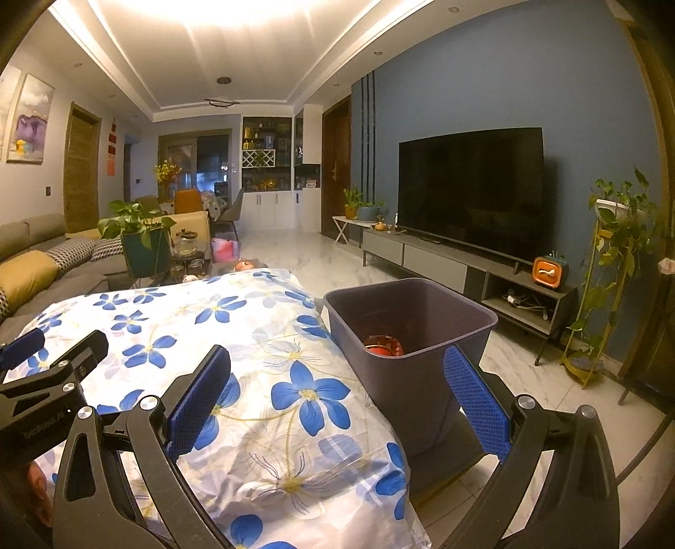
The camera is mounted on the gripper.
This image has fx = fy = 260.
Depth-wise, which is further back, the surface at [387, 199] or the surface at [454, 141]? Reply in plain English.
The surface at [387, 199] is deeper.
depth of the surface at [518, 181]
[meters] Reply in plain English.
1.25 m, roughly.
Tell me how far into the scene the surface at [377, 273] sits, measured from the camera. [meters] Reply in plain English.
Maybe 2.49 m.
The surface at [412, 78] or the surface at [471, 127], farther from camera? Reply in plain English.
The surface at [412, 78], by depth.
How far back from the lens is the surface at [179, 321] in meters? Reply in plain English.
It's about 0.36 m away.
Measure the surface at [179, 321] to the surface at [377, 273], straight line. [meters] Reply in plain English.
That's roughly 2.22 m.
